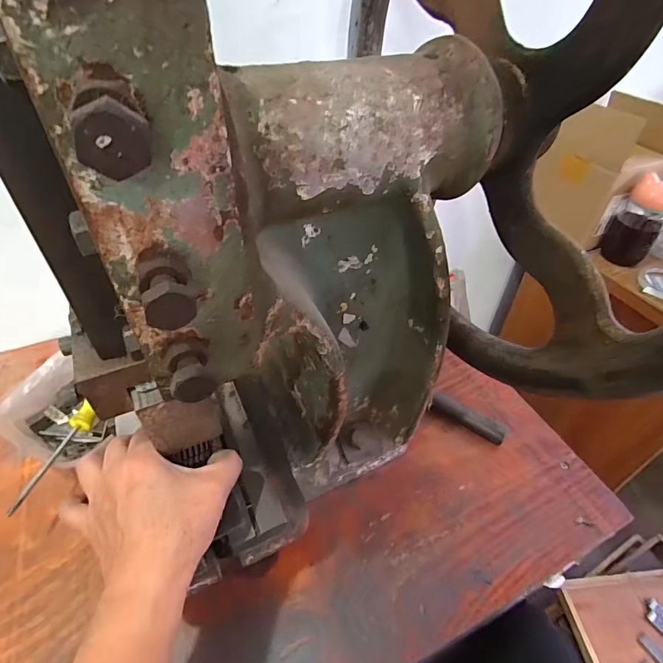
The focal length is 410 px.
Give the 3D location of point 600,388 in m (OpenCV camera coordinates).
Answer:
(0.172, 0.036, 0.258)

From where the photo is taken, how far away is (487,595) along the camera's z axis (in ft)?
1.162

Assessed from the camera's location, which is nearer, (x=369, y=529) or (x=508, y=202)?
(x=508, y=202)

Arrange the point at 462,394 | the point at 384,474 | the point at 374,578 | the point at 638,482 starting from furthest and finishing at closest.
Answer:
the point at 638,482
the point at 462,394
the point at 384,474
the point at 374,578

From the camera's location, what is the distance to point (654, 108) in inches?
26.55

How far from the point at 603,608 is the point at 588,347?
85.1cm

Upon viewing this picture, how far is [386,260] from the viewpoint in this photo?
1.062 feet

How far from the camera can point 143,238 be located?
148 mm

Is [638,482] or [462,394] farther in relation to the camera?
[638,482]

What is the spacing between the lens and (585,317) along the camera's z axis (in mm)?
267

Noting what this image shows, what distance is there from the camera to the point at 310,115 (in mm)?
200

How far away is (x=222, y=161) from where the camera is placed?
0.466 feet

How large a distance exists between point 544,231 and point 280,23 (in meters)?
0.374

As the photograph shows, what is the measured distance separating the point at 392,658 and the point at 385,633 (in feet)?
0.054

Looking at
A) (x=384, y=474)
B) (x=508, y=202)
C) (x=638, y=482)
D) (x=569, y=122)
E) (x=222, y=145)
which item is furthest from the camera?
(x=638, y=482)

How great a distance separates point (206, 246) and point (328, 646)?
13.10 inches

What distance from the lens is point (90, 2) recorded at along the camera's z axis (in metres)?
0.103

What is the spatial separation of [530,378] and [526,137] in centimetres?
17.6

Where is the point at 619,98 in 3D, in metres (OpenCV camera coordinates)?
(0.527, -0.426, 0.727)

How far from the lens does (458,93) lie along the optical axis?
23.0 cm

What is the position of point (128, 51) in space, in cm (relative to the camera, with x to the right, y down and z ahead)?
(-5.5, -7.6, 11.2)

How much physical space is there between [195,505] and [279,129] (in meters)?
0.221

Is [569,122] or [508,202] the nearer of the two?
[508,202]
